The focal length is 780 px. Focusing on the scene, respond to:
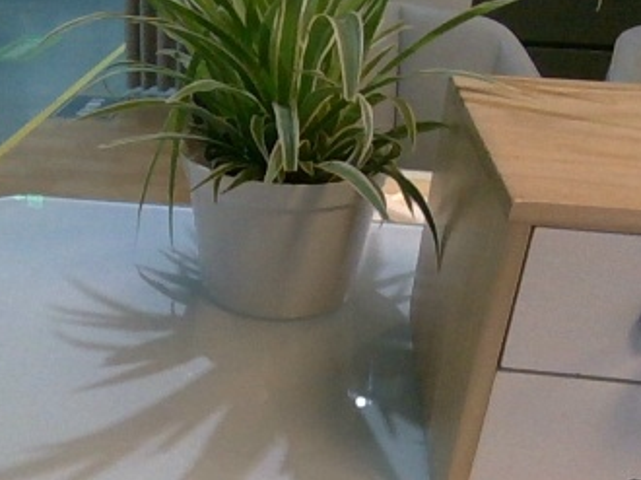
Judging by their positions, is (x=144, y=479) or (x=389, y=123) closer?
(x=144, y=479)

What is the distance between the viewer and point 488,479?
0.439m

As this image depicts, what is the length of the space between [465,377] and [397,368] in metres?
0.204

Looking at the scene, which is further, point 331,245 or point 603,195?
point 331,245

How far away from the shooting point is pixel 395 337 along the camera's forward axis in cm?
67.1

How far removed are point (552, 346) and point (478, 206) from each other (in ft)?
0.296

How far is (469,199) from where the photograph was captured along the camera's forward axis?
47.7 cm

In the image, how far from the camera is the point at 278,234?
62.4 centimetres

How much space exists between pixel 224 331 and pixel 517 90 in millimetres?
291

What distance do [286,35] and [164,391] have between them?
271 millimetres

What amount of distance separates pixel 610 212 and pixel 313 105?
0.890 feet

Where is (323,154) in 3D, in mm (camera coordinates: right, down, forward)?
(1, -64, 612)

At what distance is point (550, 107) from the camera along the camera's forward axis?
21.25 inches

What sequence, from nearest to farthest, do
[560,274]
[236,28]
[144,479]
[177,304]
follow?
[560,274]
[144,479]
[236,28]
[177,304]

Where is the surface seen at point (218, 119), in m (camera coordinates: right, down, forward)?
(-0.080, -0.092, 0.611)

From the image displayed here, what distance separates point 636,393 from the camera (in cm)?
41.1

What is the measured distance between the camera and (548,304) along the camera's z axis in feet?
1.286

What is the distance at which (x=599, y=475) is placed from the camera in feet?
1.425

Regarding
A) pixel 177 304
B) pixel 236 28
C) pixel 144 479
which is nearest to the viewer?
pixel 144 479

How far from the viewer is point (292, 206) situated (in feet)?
1.991

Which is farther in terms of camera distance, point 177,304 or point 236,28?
point 177,304

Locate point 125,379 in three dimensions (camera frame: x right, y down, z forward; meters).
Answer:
(-0.150, 0.107, 0.578)

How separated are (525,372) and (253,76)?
306mm
